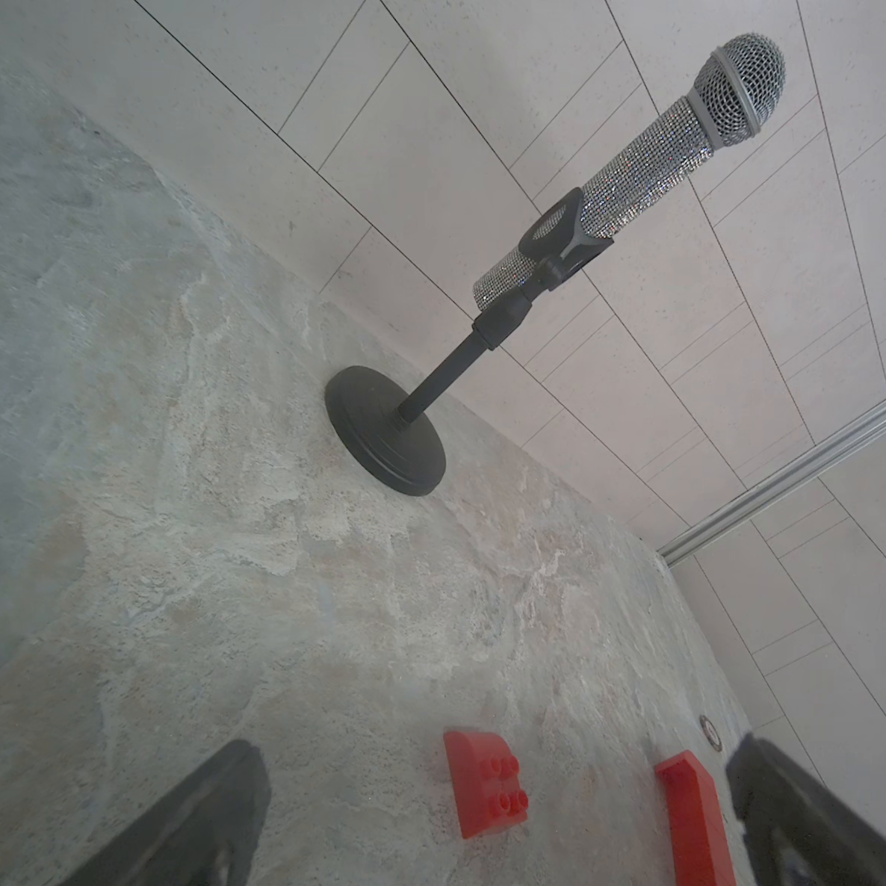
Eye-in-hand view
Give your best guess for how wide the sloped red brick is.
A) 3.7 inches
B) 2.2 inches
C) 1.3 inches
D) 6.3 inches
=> C
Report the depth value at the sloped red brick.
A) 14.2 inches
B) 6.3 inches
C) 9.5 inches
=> C
